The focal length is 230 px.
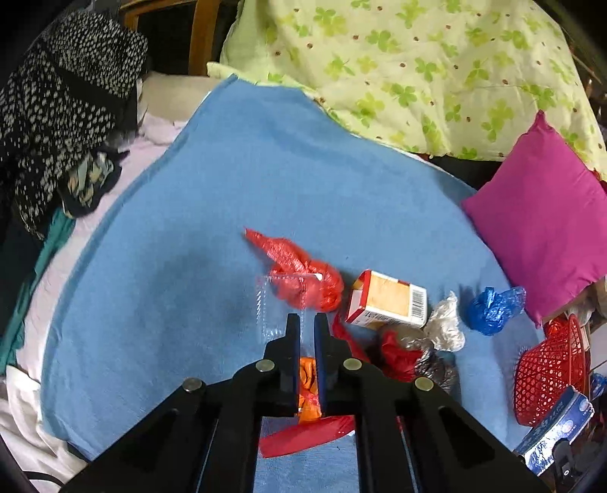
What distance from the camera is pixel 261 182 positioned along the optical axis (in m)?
0.359

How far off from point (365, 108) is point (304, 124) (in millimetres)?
308

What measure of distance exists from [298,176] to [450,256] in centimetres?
31.0

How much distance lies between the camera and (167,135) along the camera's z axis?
393mm

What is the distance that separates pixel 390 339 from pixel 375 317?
0.110ft

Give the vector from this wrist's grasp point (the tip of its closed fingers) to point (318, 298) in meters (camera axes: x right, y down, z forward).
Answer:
(0.015, 0.004, 0.103)

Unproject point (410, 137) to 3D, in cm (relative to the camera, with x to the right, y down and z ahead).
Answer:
(36.8, -42.1, 66.2)

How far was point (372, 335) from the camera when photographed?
9.95 inches

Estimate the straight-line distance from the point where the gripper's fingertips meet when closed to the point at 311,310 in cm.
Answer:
10.6

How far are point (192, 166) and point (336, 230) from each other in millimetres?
270

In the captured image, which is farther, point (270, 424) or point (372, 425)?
point (270, 424)

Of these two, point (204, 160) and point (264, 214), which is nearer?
point (264, 214)

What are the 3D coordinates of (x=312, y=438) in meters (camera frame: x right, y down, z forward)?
(0.008, 0.147, 0.151)

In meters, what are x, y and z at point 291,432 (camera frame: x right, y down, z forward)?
(-0.010, 0.144, 0.156)

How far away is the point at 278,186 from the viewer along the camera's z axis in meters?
0.361

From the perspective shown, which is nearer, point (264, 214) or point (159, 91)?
point (264, 214)

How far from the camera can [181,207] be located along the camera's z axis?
0.298m

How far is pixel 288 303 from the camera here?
23.9 cm

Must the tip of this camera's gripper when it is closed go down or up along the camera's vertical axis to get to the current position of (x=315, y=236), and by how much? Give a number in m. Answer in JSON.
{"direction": "up", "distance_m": 0.067}

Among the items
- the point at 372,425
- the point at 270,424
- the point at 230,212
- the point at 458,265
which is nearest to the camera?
the point at 372,425

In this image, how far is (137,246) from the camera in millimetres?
247

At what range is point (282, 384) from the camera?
0.246 ft

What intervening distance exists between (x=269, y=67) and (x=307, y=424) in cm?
96.0

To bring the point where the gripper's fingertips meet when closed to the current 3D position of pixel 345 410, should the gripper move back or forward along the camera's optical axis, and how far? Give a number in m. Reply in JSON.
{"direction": "back", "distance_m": 0.063}

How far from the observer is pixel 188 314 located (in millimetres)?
221

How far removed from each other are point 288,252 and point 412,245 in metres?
0.228

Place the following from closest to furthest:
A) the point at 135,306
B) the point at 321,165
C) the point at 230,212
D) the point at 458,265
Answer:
the point at 135,306, the point at 230,212, the point at 458,265, the point at 321,165
